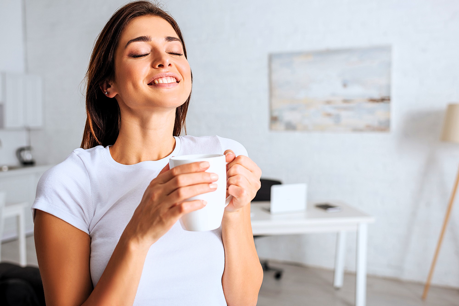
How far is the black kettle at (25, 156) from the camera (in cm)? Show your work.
Opposite edges: (22, 146), (27, 165)
True span ≈ 28.6 cm
Span in pixels = √((27 - 22)² + (165 - 146)²) = 20 px
Focal length ≈ 350 px
Distance = focal length · true span / span in pixels = 350 · 28.6 / 20 = 500.5 cm
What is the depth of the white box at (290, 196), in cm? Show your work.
Opposite edges: (270, 198), (306, 198)
True span ≈ 27.7 cm
Span in pixels = 306 - 270 = 36 px
Distance = focal length · true span / span in pixels = 350 · 27.7 / 36 = 269.3 cm
